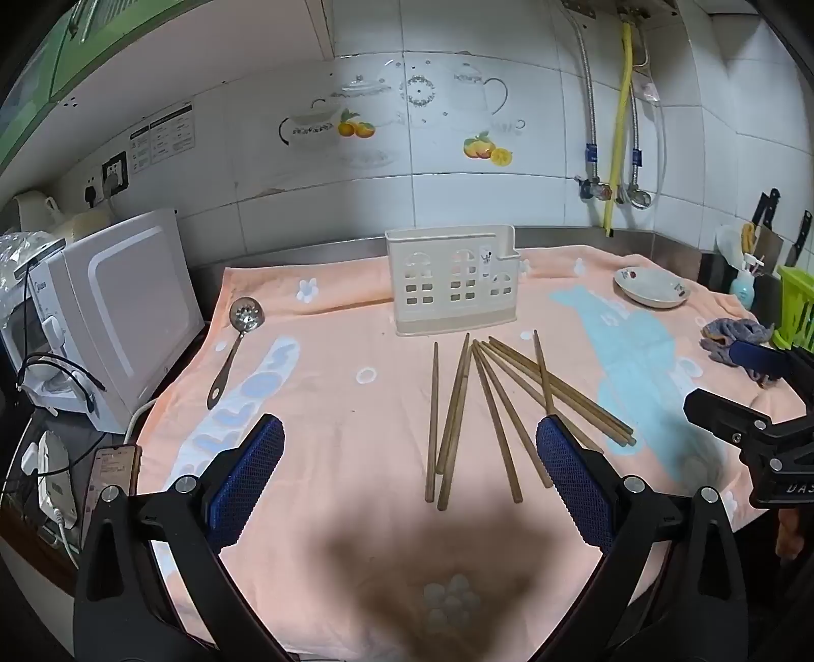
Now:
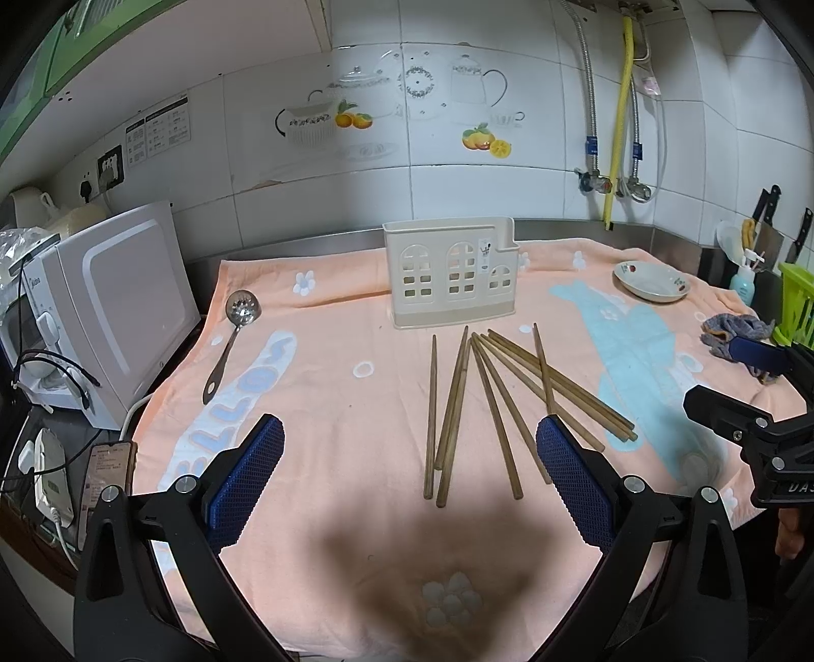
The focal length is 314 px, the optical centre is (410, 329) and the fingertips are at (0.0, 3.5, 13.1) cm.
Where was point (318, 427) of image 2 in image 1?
[320, 431]
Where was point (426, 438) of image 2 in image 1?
[427, 443]
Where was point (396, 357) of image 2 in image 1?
[398, 364]
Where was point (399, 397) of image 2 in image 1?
[401, 402]
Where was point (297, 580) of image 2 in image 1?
[298, 582]
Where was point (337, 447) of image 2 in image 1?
[340, 451]
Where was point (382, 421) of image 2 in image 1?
[385, 426]
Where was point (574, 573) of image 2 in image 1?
[574, 575]
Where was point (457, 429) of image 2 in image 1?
[458, 434]
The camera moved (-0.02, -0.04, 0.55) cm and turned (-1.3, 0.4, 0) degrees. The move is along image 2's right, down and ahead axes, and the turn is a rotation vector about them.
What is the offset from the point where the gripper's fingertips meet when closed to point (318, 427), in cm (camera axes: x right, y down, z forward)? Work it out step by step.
Same point in image 1: (320, 431)
Lens distortion: small
Corrected for the turn = (320, 431) rotated by (1.3, -0.4, 0) degrees = (318, 423)
Shift in y = 423 - 427 = -4 px, too small to triangulate
Estimated depth ≈ 29.0 cm
Right of the camera ≈ -9.1 cm
Down from the camera ≈ 9.7 cm
Offset = (right, down, depth) - fingertips = (-9.1, 9.7, 29.0) - (0.0, 3.5, 13.1) = (-9.1, 6.2, 15.9) cm
Is that point where the fingertips would close? no
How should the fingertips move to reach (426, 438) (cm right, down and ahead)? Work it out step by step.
Same point in image 1: (427, 443)
Lens distortion: small
Corrected for the turn = (427, 443) rotated by (1.3, -0.4, 0) degrees = (425, 435)
Shift in y = 435 - 438 = -3 px, too small to triangulate
Estimated depth ≈ 27.5 cm
Right of the camera ≈ 1.5 cm
Down from the camera ≈ 9.9 cm
Offset = (right, down, depth) - fingertips = (1.5, 9.9, 27.5) - (0.0, 3.5, 13.1) = (1.5, 6.4, 14.4) cm
Is that point where the fingertips would close? no
